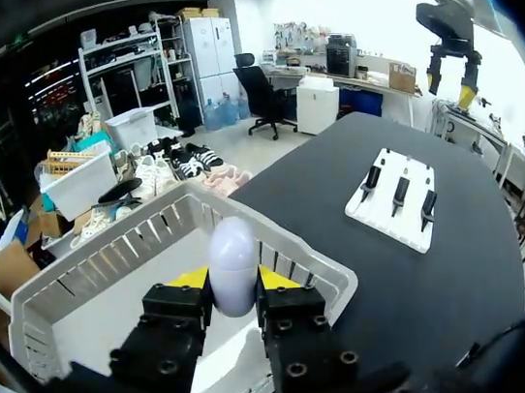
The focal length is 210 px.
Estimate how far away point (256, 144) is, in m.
2.391
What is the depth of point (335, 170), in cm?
39.0
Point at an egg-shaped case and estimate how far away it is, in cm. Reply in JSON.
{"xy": [233, 267], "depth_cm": 8.3}
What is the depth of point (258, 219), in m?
0.195
